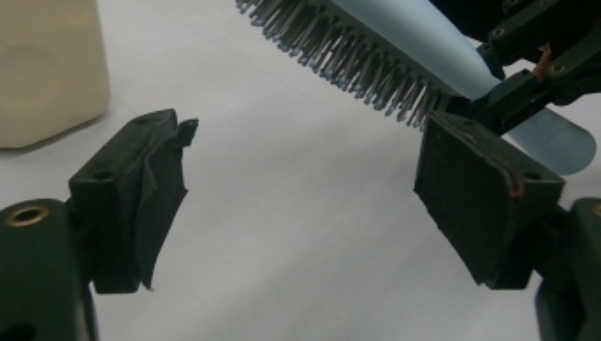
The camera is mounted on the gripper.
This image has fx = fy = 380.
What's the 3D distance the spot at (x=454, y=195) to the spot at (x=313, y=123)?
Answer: The direct distance between the spot at (x=454, y=195) and the spot at (x=313, y=123) works out to 208 mm.
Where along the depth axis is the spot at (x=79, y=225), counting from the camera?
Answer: From the viewpoint of this photo, the spot at (x=79, y=225) is 73 mm away.
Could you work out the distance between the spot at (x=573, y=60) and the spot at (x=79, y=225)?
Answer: Between the spot at (x=573, y=60) and the spot at (x=79, y=225), the distance is 190 mm.
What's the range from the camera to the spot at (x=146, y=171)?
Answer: From the viewpoint of this photo, the spot at (x=146, y=171) is 82 mm away.
